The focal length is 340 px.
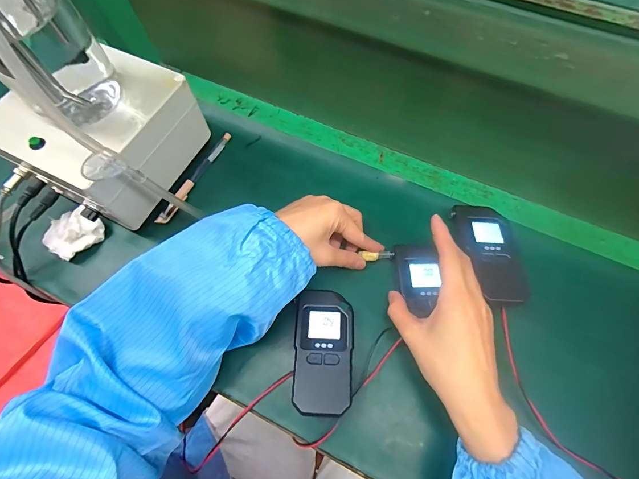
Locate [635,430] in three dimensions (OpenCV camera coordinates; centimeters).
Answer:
(33.2, 20.1, 35.7)

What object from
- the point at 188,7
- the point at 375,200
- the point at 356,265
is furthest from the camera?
the point at 188,7

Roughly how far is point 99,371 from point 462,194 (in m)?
0.416

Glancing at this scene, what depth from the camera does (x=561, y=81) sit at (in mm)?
509

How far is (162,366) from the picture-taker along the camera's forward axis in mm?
295

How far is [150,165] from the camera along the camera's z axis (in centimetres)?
37.2

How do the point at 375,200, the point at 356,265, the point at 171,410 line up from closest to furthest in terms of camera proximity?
1. the point at 171,410
2. the point at 356,265
3. the point at 375,200

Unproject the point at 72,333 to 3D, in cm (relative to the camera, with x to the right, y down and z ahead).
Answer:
(-22.3, 8.5, 31.2)

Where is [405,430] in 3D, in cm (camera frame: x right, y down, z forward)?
(8.2, 18.2, 32.6)

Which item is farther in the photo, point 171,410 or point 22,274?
point 22,274

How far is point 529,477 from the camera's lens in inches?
9.48

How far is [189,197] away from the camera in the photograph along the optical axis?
428mm

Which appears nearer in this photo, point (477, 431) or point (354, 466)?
point (477, 431)

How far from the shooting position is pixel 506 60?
1.722ft

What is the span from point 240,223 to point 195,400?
169 millimetres

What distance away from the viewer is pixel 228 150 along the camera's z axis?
45.6cm

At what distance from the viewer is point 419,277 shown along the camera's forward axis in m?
0.361

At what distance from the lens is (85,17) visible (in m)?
0.415

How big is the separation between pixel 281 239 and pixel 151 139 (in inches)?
7.08

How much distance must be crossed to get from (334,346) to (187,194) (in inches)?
10.15

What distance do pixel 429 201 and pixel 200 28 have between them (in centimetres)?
73.8

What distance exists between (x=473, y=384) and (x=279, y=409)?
0.589 feet

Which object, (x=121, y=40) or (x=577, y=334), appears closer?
(x=577, y=334)
